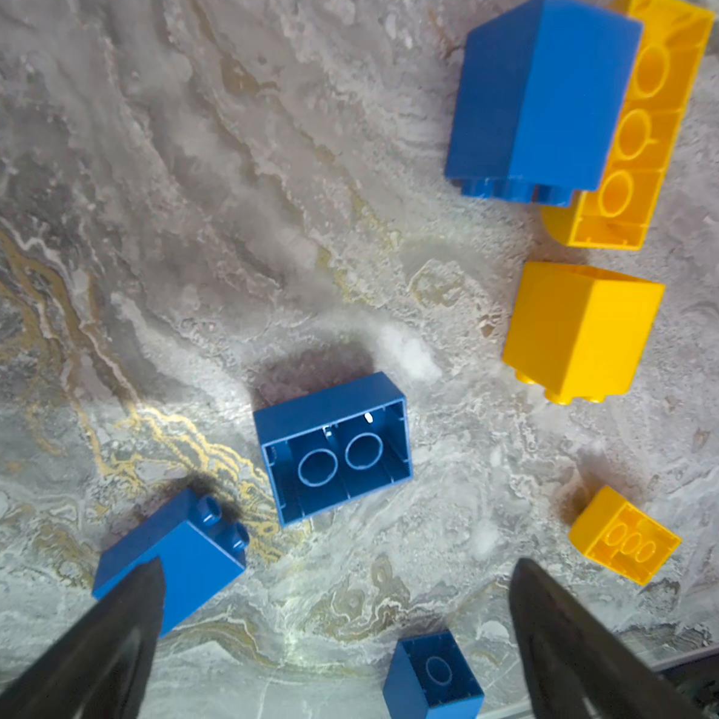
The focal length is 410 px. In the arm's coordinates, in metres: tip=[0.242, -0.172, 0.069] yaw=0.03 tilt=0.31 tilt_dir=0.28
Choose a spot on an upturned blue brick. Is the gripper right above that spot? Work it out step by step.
Upturned blue brick: pixel (333, 447)
Going straight down, the gripper lands at: (299, 467)
Offset right in the picture ~ 0.013 m
Offset up in the picture ~ 0.002 m
Picture right, in the arm's axes = (cos(yaw), sin(yaw)) = (cos(0.03), sin(0.03)) = (1.000, 0.030)
Picture up, in the arm's axes = (-sin(yaw), cos(yaw)) = (-0.030, 1.000)
Move = offset right * picture right + offset up * picture up = 0.013 * (1.000, 0.030) + 0.002 * (-0.030, 1.000) = (0.013, 0.002) m
Goal = tip + move = (0.242, -0.172) + (0.013, 0.002) = (0.255, -0.170) m
Length of the move = sqrt(0.013**2 + 0.002**2) = 0.013 m
Lined up (within 0.02 m)? 0.013 < 0.02, so yes
